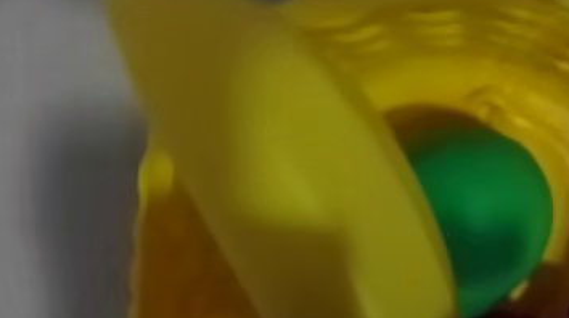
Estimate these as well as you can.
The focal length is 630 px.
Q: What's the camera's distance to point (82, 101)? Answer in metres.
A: 0.305 metres.
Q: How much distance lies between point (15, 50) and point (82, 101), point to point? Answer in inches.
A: 2.0 inches.
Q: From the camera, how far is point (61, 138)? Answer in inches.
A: 12.2 inches.
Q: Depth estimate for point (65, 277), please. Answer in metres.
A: 0.325 metres.
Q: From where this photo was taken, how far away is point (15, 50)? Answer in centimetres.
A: 31.0 centimetres.
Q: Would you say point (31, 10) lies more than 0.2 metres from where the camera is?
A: Yes.
